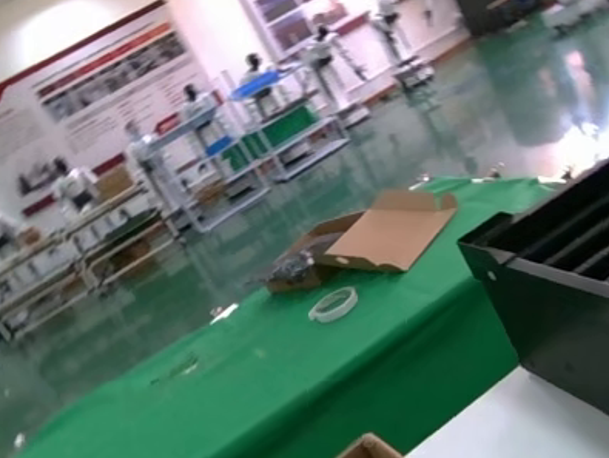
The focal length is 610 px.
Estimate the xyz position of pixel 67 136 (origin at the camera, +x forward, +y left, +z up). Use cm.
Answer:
(692.9, 271.0, 105.2)

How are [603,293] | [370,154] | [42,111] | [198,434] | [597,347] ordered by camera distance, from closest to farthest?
[603,293], [597,347], [198,434], [370,154], [42,111]

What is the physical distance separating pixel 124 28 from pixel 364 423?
6.94 m

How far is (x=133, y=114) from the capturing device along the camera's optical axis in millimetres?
7045

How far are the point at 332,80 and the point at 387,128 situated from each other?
1395mm

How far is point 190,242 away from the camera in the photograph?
615.7cm

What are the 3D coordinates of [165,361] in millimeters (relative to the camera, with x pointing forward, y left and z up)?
(1300, 301, -288)

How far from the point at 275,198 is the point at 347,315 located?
4.95 meters

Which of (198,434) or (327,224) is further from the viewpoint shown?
(327,224)

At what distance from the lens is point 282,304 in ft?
4.11

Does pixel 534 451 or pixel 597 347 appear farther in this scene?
pixel 534 451

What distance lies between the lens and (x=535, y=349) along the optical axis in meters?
0.58

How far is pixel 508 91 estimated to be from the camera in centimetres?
493.4

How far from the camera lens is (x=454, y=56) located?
752.5 centimetres

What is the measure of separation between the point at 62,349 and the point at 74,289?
4.684 ft

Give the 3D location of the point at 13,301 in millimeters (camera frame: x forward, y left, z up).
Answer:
(6152, 2993, -746)

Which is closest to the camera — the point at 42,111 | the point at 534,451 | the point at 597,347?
the point at 597,347

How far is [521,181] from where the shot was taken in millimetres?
1168

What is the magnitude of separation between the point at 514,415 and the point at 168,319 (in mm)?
3802

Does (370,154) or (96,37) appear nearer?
(370,154)

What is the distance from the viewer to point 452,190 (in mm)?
1317

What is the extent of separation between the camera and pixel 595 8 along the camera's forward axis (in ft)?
17.75

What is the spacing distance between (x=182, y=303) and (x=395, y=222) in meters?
3.38
